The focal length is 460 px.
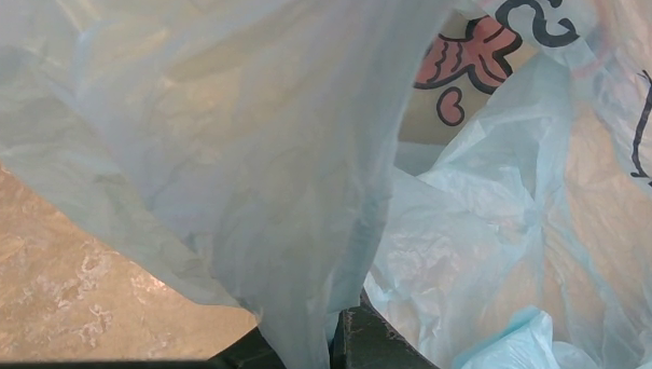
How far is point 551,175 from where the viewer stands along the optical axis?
227 mm

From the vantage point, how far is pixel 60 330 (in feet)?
0.898

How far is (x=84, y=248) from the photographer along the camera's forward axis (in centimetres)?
26.6

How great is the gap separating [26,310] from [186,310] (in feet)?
0.279

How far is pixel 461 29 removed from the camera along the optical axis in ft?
0.778

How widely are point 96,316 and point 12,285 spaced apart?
4.6 centimetres

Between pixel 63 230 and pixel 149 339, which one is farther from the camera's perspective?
pixel 149 339

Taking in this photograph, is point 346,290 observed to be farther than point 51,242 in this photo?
No

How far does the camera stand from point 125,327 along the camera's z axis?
28.0 centimetres

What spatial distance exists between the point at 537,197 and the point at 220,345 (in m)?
0.208

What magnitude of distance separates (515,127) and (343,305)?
16.2 centimetres

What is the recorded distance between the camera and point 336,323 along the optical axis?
0.095 metres

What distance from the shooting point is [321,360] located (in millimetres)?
77

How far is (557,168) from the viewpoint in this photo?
0.226m

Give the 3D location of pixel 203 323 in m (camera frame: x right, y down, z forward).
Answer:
(-0.075, 0.085, 0.288)

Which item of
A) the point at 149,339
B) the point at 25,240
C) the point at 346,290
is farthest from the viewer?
the point at 149,339

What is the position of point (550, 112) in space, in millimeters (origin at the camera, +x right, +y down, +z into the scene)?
(111, -35, 221)

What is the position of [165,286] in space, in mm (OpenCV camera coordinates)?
(-94, 60, 279)

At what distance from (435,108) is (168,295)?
0.190 meters

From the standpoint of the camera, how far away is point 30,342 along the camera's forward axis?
0.272m

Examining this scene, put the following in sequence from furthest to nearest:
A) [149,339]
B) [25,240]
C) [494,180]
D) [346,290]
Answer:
[149,339] > [25,240] > [494,180] > [346,290]

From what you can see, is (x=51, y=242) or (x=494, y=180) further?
(x=51, y=242)
